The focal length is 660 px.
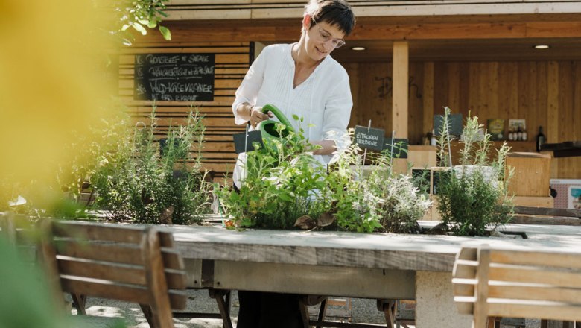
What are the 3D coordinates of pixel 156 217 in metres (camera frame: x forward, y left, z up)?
(2.36, 0.48, -0.19)

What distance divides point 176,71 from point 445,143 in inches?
242

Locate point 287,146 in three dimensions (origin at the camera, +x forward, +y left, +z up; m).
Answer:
(2.38, 0.01, 0.06)

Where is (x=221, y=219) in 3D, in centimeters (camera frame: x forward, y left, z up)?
(260, 27, -22)

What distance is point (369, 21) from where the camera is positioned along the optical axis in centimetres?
741

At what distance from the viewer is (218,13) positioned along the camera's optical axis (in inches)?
295

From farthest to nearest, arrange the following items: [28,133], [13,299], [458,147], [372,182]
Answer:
1. [458,147]
2. [372,182]
3. [28,133]
4. [13,299]

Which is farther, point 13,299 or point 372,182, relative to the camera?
point 372,182

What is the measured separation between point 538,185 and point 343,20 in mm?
3949

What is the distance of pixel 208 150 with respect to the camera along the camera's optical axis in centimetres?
809

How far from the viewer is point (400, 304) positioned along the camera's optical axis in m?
4.23

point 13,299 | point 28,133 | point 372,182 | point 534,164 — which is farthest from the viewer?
point 534,164

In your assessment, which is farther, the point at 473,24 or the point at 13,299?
the point at 473,24

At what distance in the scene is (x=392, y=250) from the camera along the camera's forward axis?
1644mm

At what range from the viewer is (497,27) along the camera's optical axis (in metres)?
7.48

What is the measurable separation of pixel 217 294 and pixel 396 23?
549 cm

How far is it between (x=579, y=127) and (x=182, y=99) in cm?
596

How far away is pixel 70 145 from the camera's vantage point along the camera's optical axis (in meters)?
0.41

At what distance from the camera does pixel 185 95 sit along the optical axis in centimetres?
823

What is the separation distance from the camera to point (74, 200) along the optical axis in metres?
0.52

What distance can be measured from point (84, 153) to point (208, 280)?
144 centimetres

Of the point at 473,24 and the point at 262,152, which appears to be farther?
the point at 473,24

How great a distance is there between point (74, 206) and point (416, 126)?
10085 millimetres
